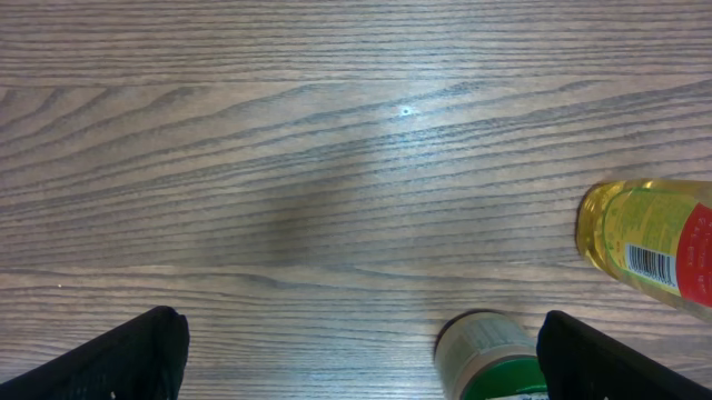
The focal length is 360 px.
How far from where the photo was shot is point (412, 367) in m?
0.25

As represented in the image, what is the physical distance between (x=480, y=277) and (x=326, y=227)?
0.356 ft

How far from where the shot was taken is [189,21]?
22.8 centimetres

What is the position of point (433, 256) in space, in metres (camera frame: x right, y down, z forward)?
(0.051, 0.037, 0.242)

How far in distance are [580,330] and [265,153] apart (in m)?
0.20

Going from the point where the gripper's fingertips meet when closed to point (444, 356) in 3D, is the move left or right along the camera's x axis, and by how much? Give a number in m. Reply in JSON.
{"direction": "right", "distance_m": 0.056}

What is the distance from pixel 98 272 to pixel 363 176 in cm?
19.3

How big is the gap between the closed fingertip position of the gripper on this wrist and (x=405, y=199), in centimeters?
15.0

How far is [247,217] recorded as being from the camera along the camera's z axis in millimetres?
240

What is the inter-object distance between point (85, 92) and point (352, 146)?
0.583 feet

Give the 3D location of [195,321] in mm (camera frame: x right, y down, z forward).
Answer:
(-112, 84, 249)

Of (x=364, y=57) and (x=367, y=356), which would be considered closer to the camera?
(x=364, y=57)

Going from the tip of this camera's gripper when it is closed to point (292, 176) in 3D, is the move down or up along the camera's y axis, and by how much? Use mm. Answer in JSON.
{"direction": "up", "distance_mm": 50}

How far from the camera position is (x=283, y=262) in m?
0.24

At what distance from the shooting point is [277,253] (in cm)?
24.3

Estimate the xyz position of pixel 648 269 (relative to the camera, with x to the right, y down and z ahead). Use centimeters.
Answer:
(14.7, 3.5, 18.0)

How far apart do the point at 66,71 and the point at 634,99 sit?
0.37m

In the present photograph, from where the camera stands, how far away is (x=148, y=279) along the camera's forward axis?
0.25 metres

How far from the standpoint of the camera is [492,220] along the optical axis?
0.24 meters

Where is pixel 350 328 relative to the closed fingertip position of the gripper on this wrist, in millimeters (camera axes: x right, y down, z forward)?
(-3, 54, 153)

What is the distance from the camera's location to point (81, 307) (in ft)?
0.82

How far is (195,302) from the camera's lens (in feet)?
0.81

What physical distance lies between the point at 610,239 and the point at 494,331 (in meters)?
0.09

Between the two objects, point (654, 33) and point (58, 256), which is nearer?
point (654, 33)
